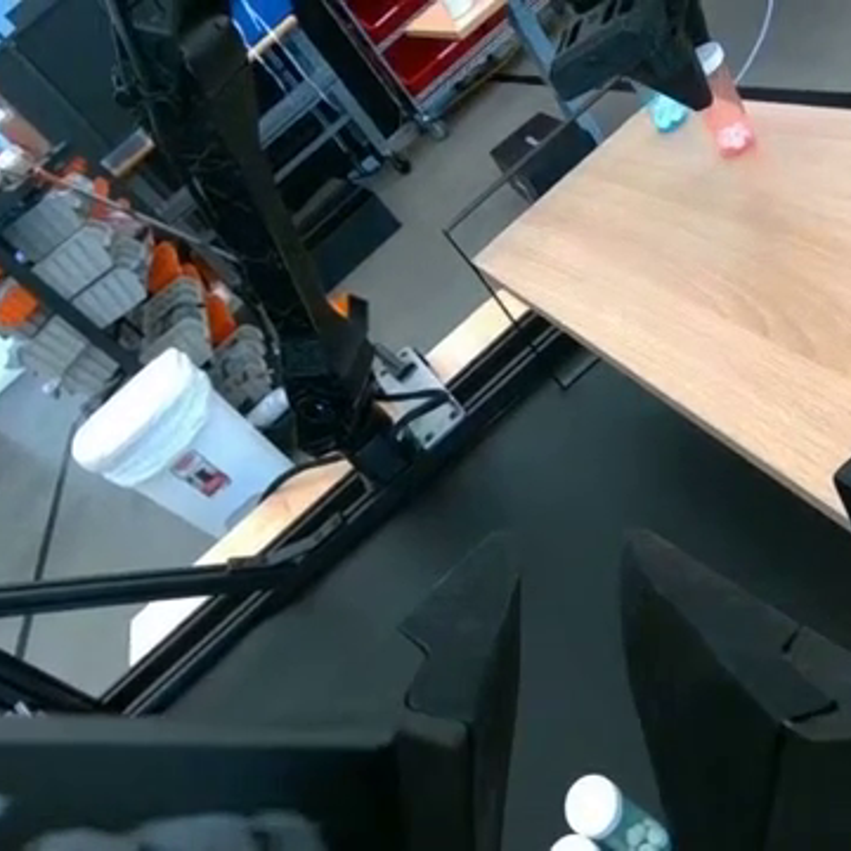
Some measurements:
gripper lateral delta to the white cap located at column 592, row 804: Right by 3.4 centimetres.
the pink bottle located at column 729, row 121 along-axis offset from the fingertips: 39.7 centimetres.
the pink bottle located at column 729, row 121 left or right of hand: Right.
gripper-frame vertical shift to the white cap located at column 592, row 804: Down by 22.1 centimetres.
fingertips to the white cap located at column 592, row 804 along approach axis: 16.3 centimetres.
